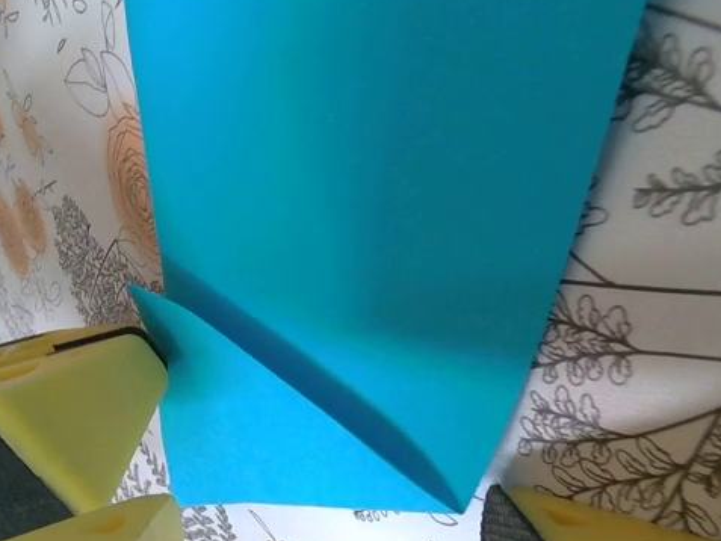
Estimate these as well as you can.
**Question:** i need the depth for pixel column 546, row 14
Report lengths in mm.
**Answer:** 66 millimetres

**Question:** i need the depth for the sheet at column 372, row 129
Report lengths in mm.
**Answer:** 87 millimetres

**Question:** i need the depth for pixel column 349, row 244
Report lengths in mm.
**Answer:** 97 millimetres

